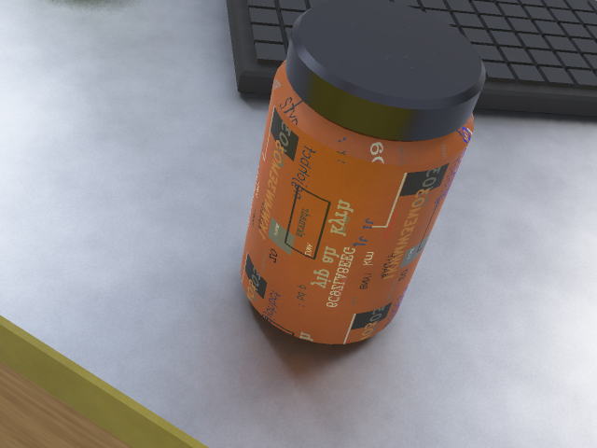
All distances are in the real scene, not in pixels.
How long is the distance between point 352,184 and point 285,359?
3.32 inches

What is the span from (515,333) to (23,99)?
0.252 metres

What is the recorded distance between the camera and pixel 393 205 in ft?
0.737

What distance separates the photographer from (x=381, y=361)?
278 mm

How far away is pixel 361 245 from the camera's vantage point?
9.27 inches

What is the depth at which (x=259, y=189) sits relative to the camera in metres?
0.251

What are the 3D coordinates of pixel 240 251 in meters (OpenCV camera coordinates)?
(-0.025, 0.012, 0.306)

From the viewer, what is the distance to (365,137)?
0.695 feet

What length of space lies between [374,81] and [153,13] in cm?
26.5

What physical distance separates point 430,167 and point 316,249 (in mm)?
48

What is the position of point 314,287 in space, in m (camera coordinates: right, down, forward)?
(0.006, 0.022, 0.251)

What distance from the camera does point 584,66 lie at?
0.442 m

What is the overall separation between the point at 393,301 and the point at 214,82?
180 mm

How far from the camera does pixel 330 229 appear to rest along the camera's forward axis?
23.2 centimetres

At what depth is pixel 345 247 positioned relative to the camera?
23.6 centimetres

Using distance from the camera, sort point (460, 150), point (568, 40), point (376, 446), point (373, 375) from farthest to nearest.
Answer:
point (568, 40) > point (373, 375) > point (376, 446) > point (460, 150)

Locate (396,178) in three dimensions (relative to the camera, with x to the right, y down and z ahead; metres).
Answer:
(0.029, -0.013, 0.216)

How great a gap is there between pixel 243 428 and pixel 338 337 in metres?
0.049

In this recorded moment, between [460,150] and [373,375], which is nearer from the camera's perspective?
[460,150]

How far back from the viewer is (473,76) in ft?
0.712

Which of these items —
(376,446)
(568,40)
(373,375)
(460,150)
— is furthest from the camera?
(568,40)

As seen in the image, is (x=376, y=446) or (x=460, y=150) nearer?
(x=460, y=150)

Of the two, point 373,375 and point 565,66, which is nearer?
point 373,375
